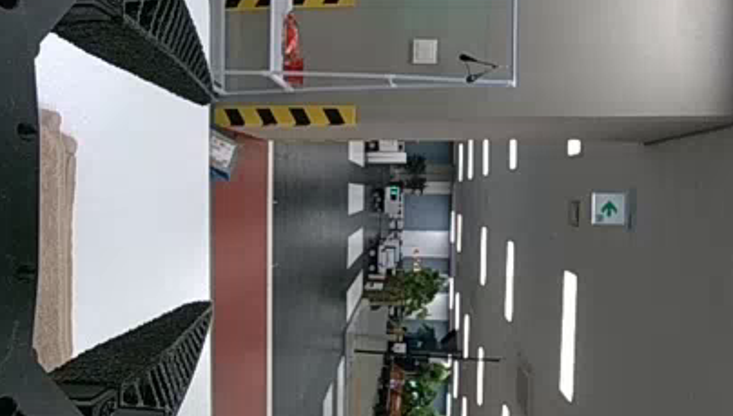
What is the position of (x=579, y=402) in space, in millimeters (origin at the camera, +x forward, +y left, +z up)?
(3656, -1991, -1815)

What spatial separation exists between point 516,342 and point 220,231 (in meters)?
5.03

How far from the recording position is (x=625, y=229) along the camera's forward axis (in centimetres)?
293.7

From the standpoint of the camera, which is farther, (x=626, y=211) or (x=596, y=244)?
(x=596, y=244)

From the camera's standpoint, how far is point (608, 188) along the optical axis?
3.19 meters

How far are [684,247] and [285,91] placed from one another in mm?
2454

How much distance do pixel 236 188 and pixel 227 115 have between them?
1.949 ft

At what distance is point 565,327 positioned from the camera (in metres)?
3.94

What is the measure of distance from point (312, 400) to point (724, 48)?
15.694 ft

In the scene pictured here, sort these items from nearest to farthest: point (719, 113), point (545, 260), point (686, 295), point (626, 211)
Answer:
1. point (719, 113)
2. point (686, 295)
3. point (626, 211)
4. point (545, 260)

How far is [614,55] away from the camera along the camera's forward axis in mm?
1903

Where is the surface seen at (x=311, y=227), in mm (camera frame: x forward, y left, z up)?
(4506, 632, -226)

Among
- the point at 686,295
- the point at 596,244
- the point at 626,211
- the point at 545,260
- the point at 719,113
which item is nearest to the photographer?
the point at 719,113

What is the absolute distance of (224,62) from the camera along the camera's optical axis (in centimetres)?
215.0

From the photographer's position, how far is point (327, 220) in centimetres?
530.8

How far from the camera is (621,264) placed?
2.97m

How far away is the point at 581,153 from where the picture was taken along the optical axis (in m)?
3.72

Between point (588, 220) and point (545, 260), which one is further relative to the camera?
point (545, 260)

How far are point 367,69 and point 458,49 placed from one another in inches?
18.92

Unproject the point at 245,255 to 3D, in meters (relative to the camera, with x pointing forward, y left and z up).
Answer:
(2.847, 0.871, -0.340)

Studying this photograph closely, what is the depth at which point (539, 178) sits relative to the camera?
494.0 cm

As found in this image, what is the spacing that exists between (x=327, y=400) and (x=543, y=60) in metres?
5.09

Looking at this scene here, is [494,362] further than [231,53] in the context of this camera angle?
Yes
